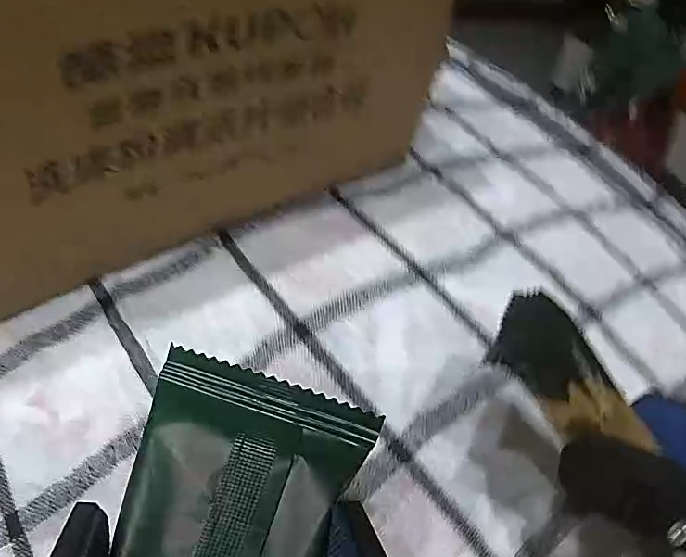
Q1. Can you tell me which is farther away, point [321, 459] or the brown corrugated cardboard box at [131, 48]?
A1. the brown corrugated cardboard box at [131, 48]

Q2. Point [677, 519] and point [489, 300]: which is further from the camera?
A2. point [489, 300]

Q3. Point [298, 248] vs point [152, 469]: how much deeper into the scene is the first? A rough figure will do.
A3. 0.12 m

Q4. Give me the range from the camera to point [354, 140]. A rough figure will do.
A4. 0.24 m

